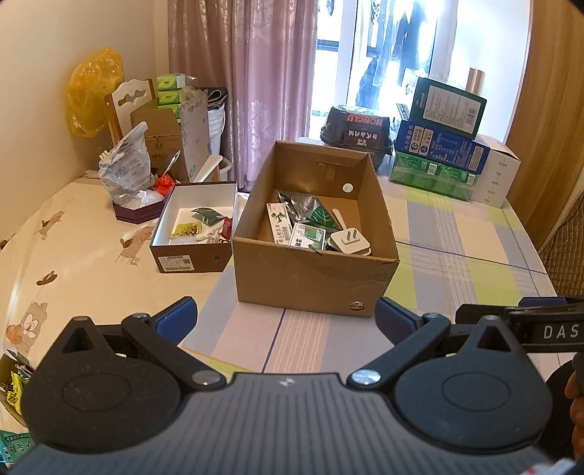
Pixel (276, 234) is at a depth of 19.3 in.
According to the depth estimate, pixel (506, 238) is 22.6 in from the camera.
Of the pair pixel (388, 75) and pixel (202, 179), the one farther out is pixel (388, 75).
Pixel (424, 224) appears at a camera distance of 23.4 in.
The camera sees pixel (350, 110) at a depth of 25.9 in.
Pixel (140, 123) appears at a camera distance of 36.7 in.
